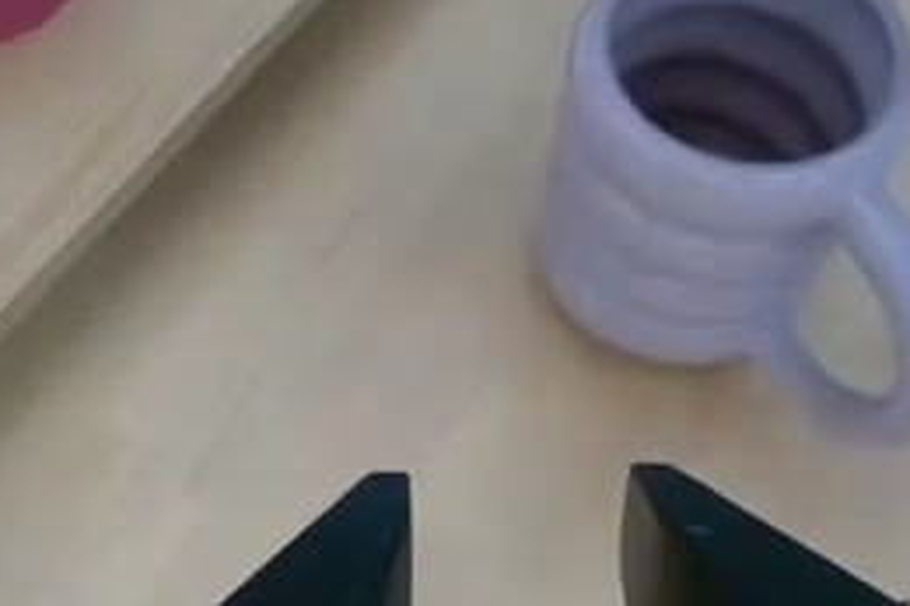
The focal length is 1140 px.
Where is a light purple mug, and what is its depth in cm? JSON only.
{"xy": [740, 92], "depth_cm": 32.2}
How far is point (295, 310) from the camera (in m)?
0.369
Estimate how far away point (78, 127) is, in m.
0.343
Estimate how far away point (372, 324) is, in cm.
36.7
